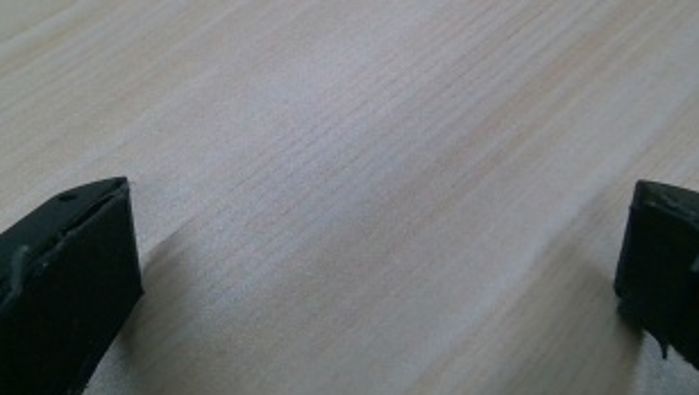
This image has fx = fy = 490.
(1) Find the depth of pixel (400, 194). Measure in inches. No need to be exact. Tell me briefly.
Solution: The camera is separated from pixel (400, 194) by 4 inches.
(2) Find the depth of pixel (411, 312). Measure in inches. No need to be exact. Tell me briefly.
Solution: The camera is separated from pixel (411, 312) by 4 inches.
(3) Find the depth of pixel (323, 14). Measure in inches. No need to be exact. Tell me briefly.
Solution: The camera is separated from pixel (323, 14) by 5 inches.
